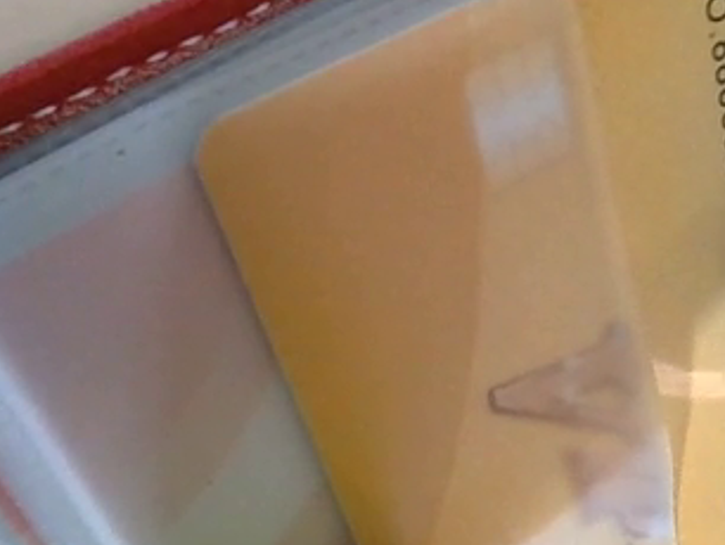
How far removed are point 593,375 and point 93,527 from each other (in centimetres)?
4.9

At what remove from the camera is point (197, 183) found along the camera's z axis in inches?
2.82

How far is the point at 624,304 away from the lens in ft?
0.297

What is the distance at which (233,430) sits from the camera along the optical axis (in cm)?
8.1

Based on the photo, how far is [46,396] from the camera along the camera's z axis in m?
0.073

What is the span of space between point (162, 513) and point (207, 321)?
0.018m

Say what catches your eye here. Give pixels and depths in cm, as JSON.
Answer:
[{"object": "reddish-orange card", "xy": [74, 340], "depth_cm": 7.2}, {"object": "tan-yellow rectangular plastic card", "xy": [536, 340], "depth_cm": 8.8}]

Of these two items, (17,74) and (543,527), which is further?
(543,527)

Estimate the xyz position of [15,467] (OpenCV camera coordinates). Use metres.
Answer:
(-0.028, 0.016, 0.076)

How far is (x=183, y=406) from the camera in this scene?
0.078 meters

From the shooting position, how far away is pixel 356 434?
85mm

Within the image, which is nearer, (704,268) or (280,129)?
(280,129)

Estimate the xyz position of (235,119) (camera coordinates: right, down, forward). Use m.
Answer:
(-0.010, -0.012, 0.071)

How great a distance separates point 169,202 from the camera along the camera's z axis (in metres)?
0.072

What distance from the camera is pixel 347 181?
7.5 centimetres

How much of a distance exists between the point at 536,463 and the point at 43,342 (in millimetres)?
49

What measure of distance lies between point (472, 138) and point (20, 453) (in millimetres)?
45
